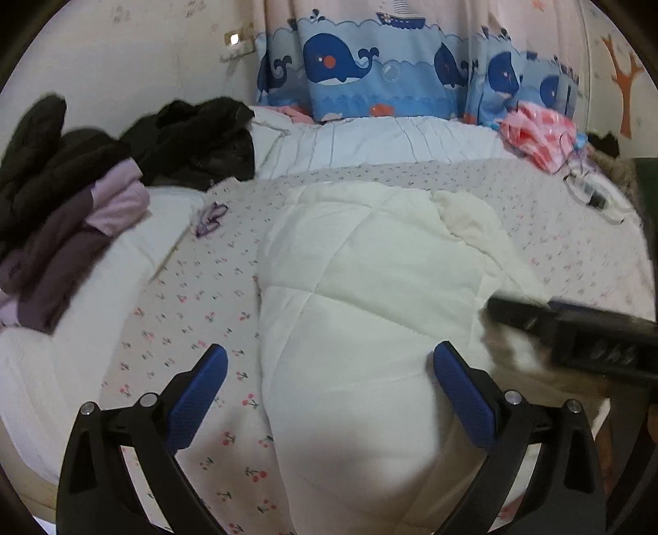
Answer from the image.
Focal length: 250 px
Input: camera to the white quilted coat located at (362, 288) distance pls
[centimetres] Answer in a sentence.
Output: Along the camera's viewing axis, the white quilted coat located at (362, 288) is 14.8 centimetres out.
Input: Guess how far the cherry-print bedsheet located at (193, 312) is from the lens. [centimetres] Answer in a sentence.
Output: The estimated depth of the cherry-print bedsheet located at (193, 312) from the camera is 30.4 centimetres.
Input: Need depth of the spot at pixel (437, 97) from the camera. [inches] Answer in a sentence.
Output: The spot at pixel (437, 97) has a depth from the camera of 31.6 inches.
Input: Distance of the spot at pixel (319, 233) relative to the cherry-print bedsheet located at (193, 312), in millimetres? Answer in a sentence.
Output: The distance separating the cherry-print bedsheet located at (193, 312) and the spot at pixel (319, 233) is roughly 223 millimetres.
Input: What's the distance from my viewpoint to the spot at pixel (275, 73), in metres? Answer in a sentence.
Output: The camera is separated from the spot at pixel (275, 73) by 0.767 metres.
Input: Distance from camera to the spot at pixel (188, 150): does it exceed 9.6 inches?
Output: Yes
